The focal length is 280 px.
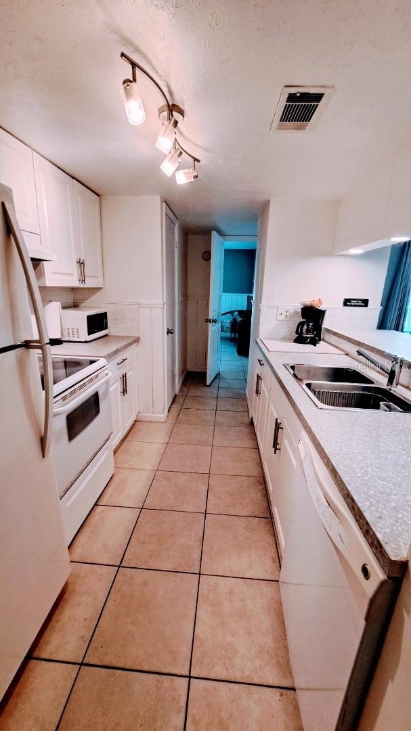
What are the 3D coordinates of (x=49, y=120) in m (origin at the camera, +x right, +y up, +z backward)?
(-0.77, 1.21, -1.40)

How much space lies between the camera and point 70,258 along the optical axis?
2.21m

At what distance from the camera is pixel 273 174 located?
198 cm

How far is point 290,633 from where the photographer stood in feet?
3.48

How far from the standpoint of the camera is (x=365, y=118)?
1.29 meters

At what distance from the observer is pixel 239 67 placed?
1.03 metres

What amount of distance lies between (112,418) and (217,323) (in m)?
2.30

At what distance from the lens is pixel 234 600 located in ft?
4.35

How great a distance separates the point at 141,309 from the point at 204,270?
1.97 m

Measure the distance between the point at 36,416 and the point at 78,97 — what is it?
1.36 m

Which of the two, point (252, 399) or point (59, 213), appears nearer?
point (59, 213)

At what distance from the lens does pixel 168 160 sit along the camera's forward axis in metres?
1.42

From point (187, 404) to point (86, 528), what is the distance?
6.30 feet

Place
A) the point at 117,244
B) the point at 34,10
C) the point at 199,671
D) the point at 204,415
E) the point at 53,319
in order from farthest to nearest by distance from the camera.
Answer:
the point at 204,415
the point at 117,244
the point at 53,319
the point at 199,671
the point at 34,10

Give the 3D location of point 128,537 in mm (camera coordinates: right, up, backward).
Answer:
(-448, -995, -1643)

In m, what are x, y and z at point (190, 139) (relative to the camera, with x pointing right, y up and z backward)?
(-0.08, 1.22, -1.54)

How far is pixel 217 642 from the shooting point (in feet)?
3.84

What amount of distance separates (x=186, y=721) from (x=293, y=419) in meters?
1.12

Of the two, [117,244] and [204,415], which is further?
[204,415]

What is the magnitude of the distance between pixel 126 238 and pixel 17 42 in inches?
66.9

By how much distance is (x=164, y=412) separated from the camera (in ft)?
9.88

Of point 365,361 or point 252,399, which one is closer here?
point 365,361

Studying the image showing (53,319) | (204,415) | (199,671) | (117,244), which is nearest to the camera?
(199,671)
